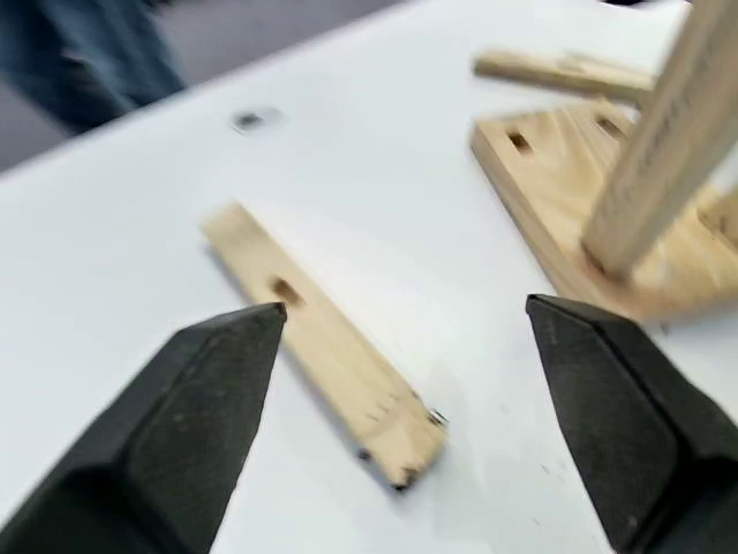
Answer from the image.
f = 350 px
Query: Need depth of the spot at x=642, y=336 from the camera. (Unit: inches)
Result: 2.6
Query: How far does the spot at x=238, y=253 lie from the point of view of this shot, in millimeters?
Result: 226
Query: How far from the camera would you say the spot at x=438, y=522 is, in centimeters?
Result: 15.3
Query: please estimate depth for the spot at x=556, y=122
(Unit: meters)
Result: 0.290
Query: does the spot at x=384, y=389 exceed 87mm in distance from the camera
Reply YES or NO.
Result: YES.
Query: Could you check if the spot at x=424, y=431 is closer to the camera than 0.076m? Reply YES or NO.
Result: NO.
